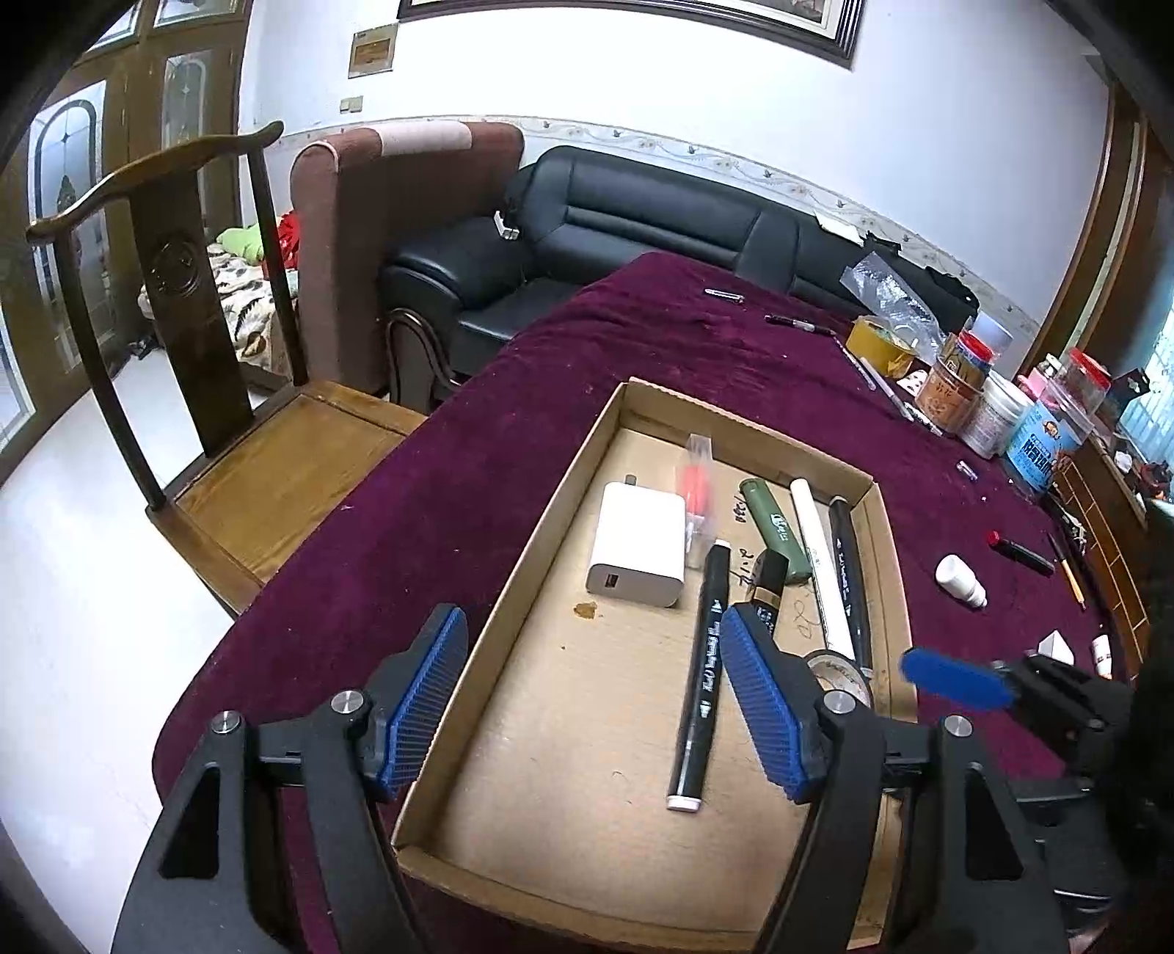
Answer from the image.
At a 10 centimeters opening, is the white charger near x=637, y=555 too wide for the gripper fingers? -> no
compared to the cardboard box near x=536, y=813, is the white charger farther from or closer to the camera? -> farther
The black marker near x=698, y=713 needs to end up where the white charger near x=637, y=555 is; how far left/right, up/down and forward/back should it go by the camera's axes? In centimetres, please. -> left: 2.5 centimeters, then up: 6.8 centimeters, then forward: 3.8 centimeters
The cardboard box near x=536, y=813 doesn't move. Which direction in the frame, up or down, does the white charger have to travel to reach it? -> down
